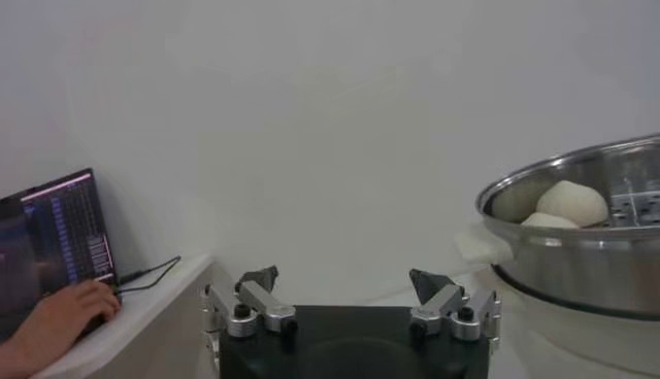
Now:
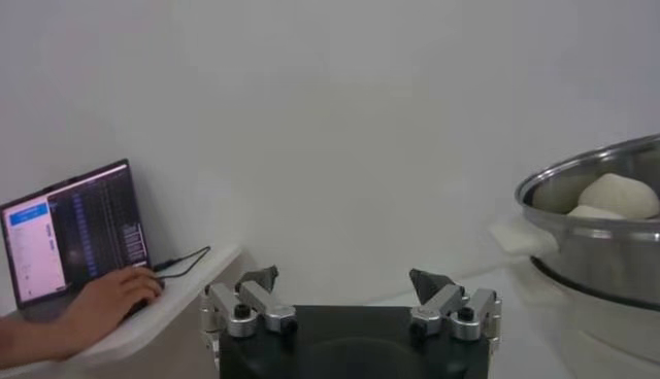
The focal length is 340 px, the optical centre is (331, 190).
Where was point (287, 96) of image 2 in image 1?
[257, 104]
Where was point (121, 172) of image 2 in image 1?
[84, 182]
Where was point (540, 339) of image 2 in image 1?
[504, 342]
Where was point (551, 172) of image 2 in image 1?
[509, 180]
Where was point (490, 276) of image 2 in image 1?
[459, 280]
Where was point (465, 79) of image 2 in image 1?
[432, 89]
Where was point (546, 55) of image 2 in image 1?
[507, 66]
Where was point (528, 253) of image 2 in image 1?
[487, 261]
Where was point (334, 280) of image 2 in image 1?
[307, 288]
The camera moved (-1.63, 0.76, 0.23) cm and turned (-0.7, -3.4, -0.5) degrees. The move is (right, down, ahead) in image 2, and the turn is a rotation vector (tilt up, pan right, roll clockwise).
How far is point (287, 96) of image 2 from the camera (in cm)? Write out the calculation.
In image 1: (257, 104)
Lens distortion: small
With the camera's turn undone = (257, 104) rotated by (0.7, 3.4, 0.5) degrees = (278, 100)
Shift in x = 278 - 287 = -9 px, too small to triangulate
Estimated depth ≈ 66.7 cm
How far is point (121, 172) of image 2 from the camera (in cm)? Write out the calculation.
In image 1: (84, 182)
Lens distortion: small
With the camera's turn undone = (84, 182) rotated by (0.7, 3.4, 0.5) degrees = (114, 176)
Shift in x = 114 - 121 = -7 px, too small to triangulate
Estimated depth ≈ 71.3 cm
